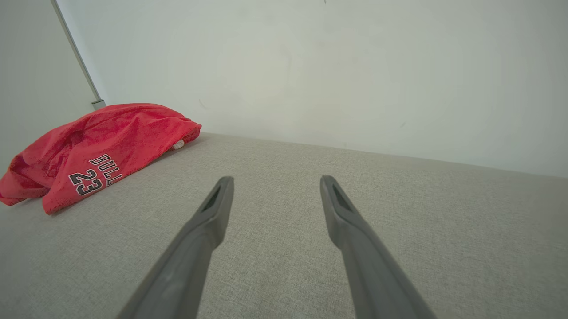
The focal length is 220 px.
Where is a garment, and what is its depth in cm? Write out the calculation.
Position in the image: (103, 146)
Endpoints: (78, 119), (111, 184)
Apparent span = sqrt((111 - 78)^2 + (184 - 119)^2) = 73 px
Real span ≈ 11.4 cm
Distance from the camera = focal length * real span / apparent span = 220 * 11.4 / 73 = 34.4 cm
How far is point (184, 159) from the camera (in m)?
0.37
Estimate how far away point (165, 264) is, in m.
0.06
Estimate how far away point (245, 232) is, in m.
0.22
